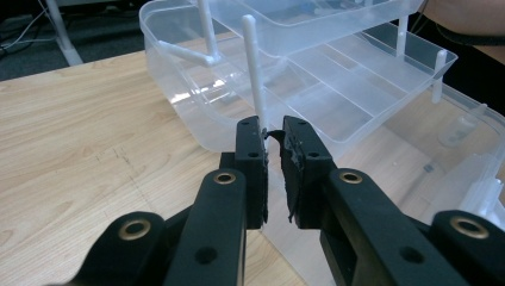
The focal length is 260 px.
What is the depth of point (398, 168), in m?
0.387
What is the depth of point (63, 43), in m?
1.427
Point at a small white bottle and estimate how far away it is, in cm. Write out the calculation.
Pixel: (461, 126)
Opposite edges: (443, 144), (486, 105)
Apparent size = √((486 - 443)² + (144 - 105)²) = 58 px
Physical size ≈ 7.8 cm
Distance = focal length · physical size / apparent size = 260 · 7.8 / 58 = 35.0 cm
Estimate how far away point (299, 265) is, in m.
0.267
